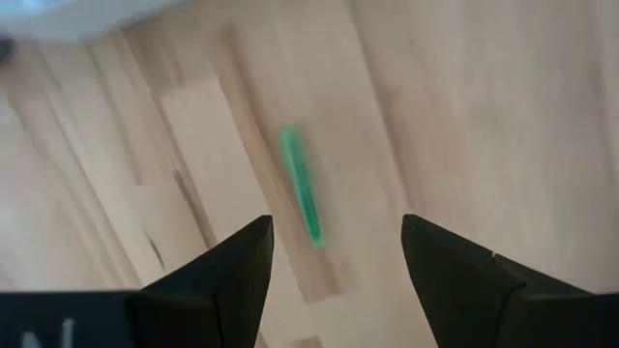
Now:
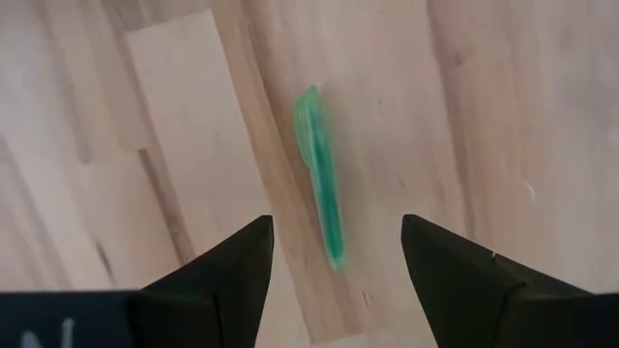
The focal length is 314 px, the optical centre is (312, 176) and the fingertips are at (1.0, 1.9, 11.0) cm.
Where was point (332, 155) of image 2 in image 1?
[307, 169]
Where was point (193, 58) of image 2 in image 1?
[207, 109]
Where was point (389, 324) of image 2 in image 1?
[361, 286]
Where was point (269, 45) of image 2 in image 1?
[258, 98]
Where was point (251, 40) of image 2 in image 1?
[246, 94]
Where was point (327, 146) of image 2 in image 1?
[303, 163]
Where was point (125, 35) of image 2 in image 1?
[160, 99]
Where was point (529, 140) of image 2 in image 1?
[451, 152]
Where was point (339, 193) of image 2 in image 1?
[315, 194]
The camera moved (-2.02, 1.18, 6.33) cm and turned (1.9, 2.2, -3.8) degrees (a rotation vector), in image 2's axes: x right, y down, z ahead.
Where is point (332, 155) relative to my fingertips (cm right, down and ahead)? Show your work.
Match in image 1: (307, 169)
Lens distortion: small
Corrected for the turn = (307, 169) rotated by (-1.9, -2.2, 3.8) degrees = (295, 179)
Parallax in x = 295 - 332 = -37 px
Pixels from centre = 295 - 312 = -17 px
Depth = (focal length * move right - pixels from centre * move ahead) / parallax = (314 * (-2.02) - (-17) * 6.33) / (-37) = (-634.28 - (-107.61)) / (-37) = -526.67 / (-37) = 14.2 cm
Right of the camera = (x - centre x) * depth / focal length = (332 - 312) * 14.2 / 314 = 0.9 cm
Down from the camera = (y - centre y) * depth / focal length = (155 - 176) * 14.2 / 314 = -0.9 cm
Offset = (right, down, depth) - fingertips = (0.9, -0.9, 14.2) - (1.0, 1.9, 11.0) = (-0.1, -2.8, 3.2) cm
Between the fingers? no
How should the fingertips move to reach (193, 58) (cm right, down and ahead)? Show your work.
Match in image 1: (207, 109)
Lens distortion: small
Corrected for the turn = (207, 109) rotated by (-1.9, -2.2, 3.8) degrees = (199, 112)
Parallax in y = 112 - 58 = 54 px
Pixels from centre = 112 - 176 = -64 px
Depth = (focal length * move down - pixels from centre * move ahead) / parallax = (314 * 1.18 - (-64) * 6.33) / 54 = (370.52 - (-405.12)) / 54 = 775.64 / 54 = 14.4 cm
Right of the camera = (x - centre x) * depth / focal length = (193 - 312) * 14.4 / 314 = -5.5 cm
Down from the camera = (y - centre y) * depth / focal length = (58 - 176) * 14.4 / 314 = -5.4 cm
Offset = (right, down, depth) - fingertips = (-5.5, -5.4, 14.4) - (1.0, 1.9, 11.0) = (-6.5, -7.3, 3.4) cm
Between the fingers? no
